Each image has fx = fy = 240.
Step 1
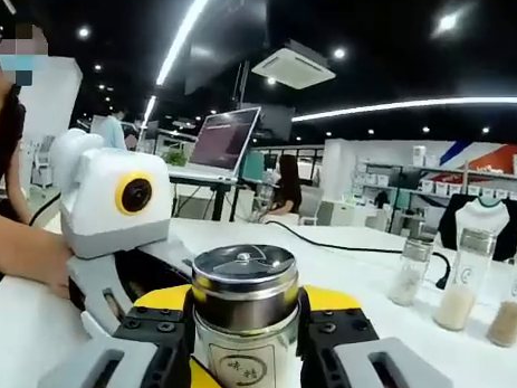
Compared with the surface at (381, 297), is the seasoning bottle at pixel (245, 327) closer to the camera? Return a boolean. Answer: True
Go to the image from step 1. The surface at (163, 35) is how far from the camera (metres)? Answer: 2.76 meters
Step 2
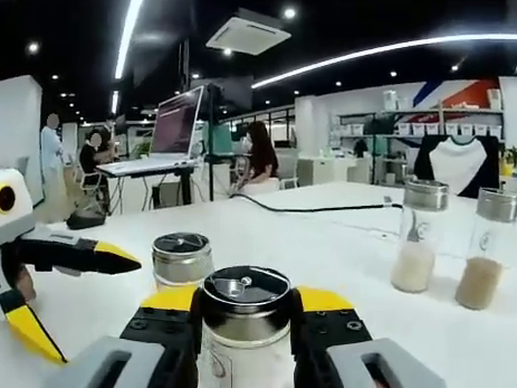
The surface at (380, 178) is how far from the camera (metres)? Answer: 4.47 meters
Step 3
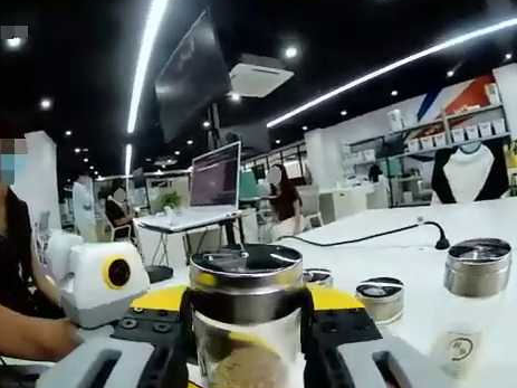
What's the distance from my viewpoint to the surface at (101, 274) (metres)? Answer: 0.14 meters
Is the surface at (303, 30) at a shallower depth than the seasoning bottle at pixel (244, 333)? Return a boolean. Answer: False
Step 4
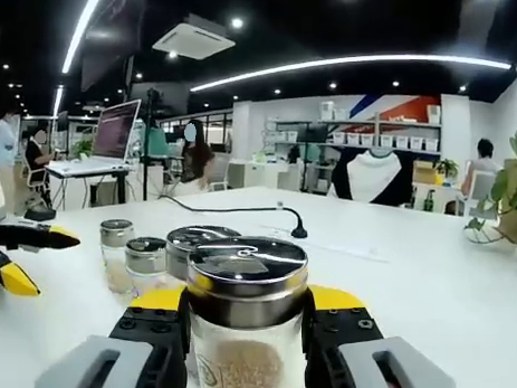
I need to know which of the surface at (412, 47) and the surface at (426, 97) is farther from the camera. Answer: The surface at (426, 97)
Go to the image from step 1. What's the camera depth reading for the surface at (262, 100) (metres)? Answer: 4.71 meters
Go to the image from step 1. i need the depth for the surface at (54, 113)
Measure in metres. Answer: 3.08 meters
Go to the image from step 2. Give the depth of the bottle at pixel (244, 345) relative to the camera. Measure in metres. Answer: 0.09 meters
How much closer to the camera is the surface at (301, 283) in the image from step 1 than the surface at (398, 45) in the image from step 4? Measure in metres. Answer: 2.45 meters
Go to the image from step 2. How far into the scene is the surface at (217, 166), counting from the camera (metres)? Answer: 2.21 meters
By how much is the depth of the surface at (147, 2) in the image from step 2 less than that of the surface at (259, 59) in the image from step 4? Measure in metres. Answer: 2.07 meters
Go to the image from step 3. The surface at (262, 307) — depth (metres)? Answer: 0.09 meters
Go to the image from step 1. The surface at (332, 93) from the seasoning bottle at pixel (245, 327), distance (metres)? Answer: 4.72 meters
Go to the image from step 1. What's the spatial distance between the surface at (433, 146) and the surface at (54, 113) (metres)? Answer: 8.06 meters
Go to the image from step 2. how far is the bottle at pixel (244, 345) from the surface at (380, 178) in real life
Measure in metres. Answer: 5.09 meters
